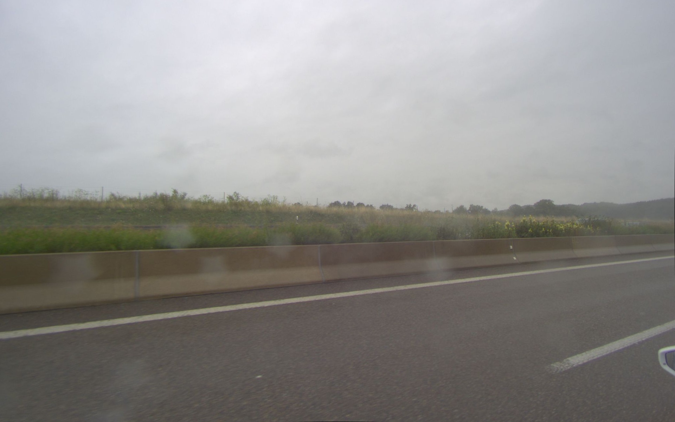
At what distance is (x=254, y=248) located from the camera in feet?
23.5

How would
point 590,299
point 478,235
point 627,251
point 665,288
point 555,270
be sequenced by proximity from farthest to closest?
1. point 627,251
2. point 478,235
3. point 555,270
4. point 665,288
5. point 590,299

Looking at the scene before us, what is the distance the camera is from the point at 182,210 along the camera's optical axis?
88.8 ft

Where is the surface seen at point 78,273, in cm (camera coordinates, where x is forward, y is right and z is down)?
(556, -421, 92)

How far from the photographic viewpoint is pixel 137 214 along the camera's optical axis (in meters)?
25.0

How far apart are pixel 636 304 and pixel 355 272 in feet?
17.3

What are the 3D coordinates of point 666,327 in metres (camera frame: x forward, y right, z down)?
(4.95, 4.66, 1.56)

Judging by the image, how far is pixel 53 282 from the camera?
535 cm

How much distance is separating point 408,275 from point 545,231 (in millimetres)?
7629

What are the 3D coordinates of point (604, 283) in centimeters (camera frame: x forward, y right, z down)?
(799, 610, 155)

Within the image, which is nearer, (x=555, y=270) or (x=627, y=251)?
(x=555, y=270)

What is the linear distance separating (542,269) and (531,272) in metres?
0.91

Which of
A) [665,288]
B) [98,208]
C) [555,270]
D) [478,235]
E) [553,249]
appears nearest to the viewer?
[665,288]

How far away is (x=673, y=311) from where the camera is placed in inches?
227

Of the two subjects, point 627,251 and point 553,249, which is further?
point 627,251

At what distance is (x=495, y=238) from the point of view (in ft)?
36.0

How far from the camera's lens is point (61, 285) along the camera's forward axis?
5403mm

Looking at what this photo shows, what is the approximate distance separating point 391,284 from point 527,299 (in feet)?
8.59

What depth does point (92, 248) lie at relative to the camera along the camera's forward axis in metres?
6.10

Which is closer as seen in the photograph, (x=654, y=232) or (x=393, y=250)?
(x=393, y=250)

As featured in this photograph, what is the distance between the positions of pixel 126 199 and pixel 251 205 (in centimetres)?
1088

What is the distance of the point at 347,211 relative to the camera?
113 ft

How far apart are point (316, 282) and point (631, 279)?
26.1 feet
